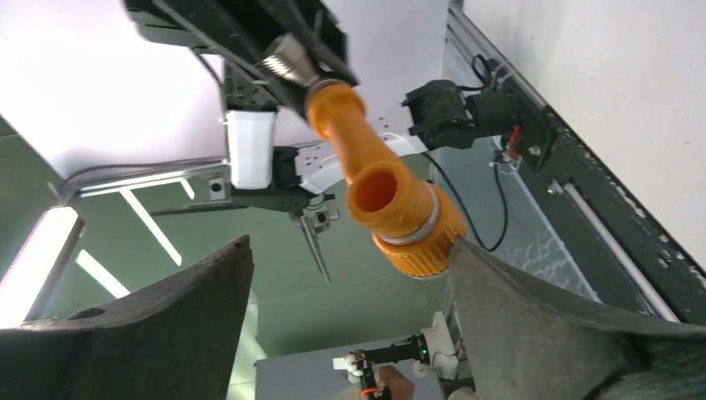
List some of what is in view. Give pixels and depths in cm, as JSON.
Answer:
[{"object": "ribbed orange collar", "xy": [421, 246], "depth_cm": 12.1}]

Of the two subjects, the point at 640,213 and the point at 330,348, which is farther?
the point at 330,348

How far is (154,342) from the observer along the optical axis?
73 mm

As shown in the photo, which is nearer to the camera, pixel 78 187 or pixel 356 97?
pixel 356 97

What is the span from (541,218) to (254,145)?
1.279 ft

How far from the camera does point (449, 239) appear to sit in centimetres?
12.6

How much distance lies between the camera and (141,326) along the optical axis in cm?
6.9

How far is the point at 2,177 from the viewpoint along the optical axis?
1.157 metres

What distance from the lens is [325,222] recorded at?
0.982 m

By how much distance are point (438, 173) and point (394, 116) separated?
48.4cm

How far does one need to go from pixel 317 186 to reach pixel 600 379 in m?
0.512

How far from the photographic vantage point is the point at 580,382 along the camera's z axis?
64 mm

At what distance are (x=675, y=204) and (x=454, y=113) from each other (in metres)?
0.246

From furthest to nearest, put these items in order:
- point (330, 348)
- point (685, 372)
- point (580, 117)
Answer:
point (330, 348), point (580, 117), point (685, 372)

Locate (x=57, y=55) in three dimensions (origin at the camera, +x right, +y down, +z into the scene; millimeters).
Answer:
(-556, -269, 660)

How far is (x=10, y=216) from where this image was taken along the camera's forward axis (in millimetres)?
1253

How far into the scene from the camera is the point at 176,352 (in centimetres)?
8.2

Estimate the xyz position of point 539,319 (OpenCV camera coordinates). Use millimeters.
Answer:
(39, 26, 76)
